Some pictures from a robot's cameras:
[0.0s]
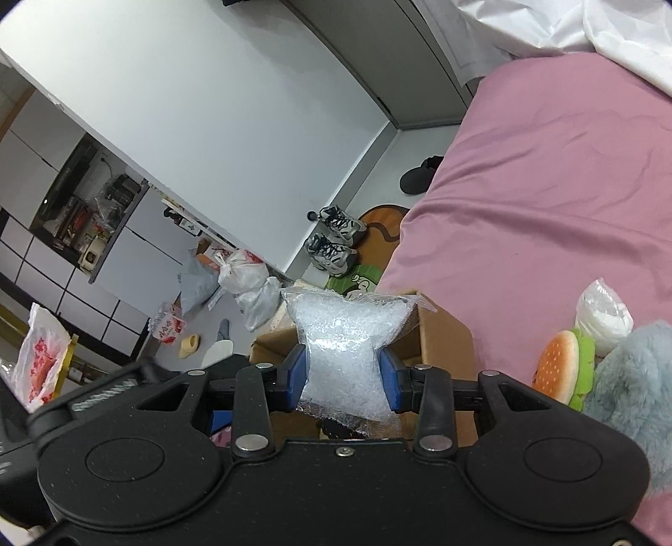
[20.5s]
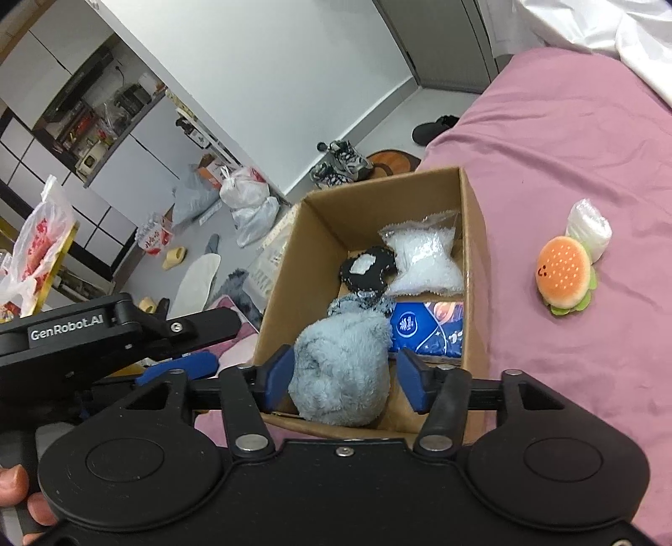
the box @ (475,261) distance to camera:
17.9 cm
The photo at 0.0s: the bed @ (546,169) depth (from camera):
23.4 cm
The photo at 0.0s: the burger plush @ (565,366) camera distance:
13.5 cm
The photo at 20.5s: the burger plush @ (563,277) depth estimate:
18.5 cm
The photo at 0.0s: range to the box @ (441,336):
15.6 cm
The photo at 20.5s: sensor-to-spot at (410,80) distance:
125.0 cm
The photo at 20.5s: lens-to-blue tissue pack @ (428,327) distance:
22.7 cm
